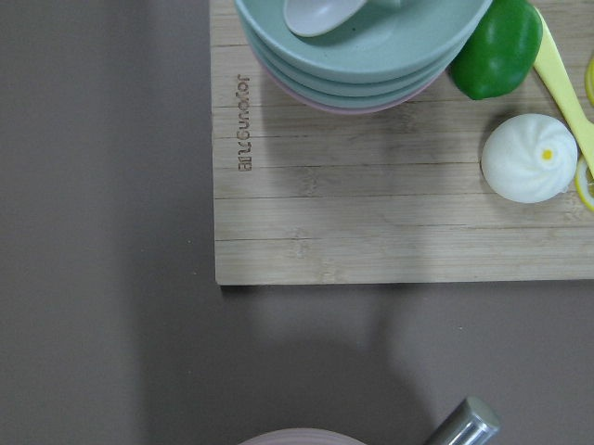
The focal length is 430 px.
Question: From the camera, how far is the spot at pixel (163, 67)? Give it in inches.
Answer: Depth: 12.9 inches.

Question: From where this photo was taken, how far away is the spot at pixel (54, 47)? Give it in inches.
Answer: Looks like 13.1 inches.

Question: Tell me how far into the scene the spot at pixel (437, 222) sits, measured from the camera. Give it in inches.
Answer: It's about 12.2 inches away.

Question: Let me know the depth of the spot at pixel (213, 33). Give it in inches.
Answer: Approximately 12.3 inches.

